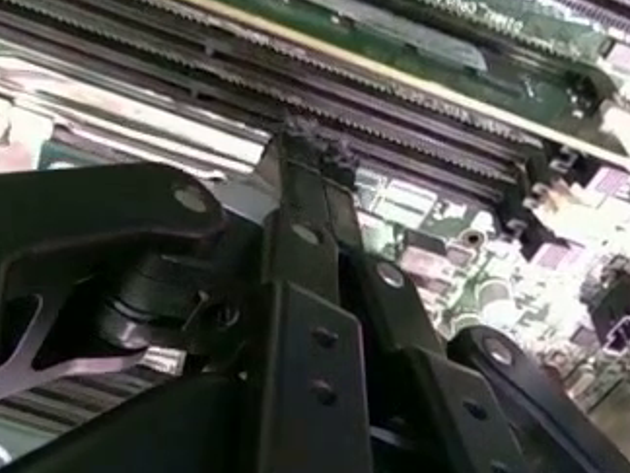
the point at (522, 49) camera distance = 153 millimeters
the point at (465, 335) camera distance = 123 millimeters
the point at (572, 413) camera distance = 115 millimeters
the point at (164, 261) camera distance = 103 millimeters
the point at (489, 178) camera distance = 173 millimeters
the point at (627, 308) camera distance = 186 millimeters
